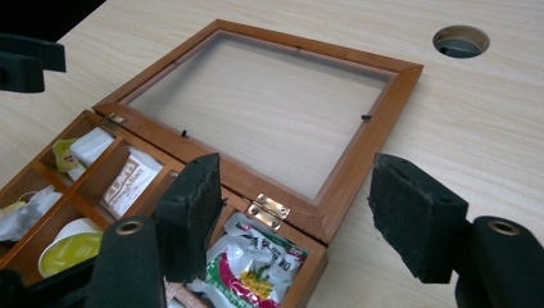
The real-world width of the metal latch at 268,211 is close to 1.5 cm.
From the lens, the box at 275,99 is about 29.2 cm away.
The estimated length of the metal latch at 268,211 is 2.2 cm.
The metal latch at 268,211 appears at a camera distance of 17.8 cm.
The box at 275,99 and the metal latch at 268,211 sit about 14.8 cm from each other.
